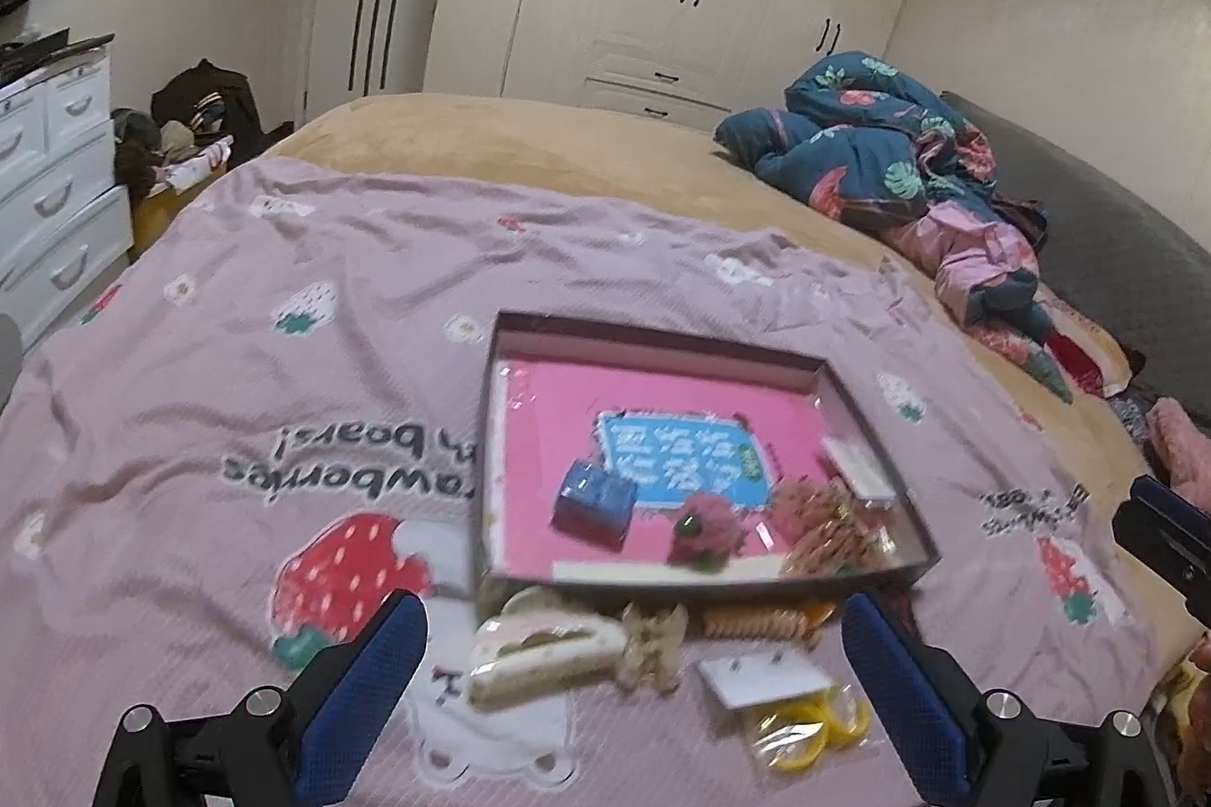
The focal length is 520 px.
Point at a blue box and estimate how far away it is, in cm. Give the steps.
Position in the image: (595, 498)
Edge pixels: (558, 490), (631, 518)
Apparent size = sqrt((631 - 558)^2 + (518 - 490)^2) = 78 px
Real size ≈ 4.4 cm
Distance = focal length * real size / apparent size = 520 * 4.4 / 78 = 29.3 cm
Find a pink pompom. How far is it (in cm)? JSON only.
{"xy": [706, 532], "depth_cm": 29.3}
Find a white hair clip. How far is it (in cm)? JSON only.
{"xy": [541, 655], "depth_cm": 21.7}
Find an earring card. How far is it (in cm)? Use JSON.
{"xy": [761, 671], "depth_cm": 25.2}
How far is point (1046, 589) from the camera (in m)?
0.360
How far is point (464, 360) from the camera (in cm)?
37.6
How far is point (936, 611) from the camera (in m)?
0.321
